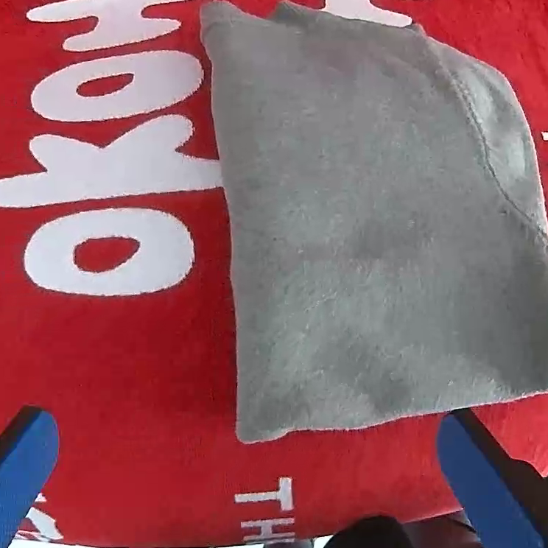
Judged by actual dimensions rather than image size, the smaller of the small grey garment at pixel (398, 279) and the big white lettering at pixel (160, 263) is the big white lettering.
Horizontal move in the image needed to bring the big white lettering to the small grey garment at pixel (398, 279): right.
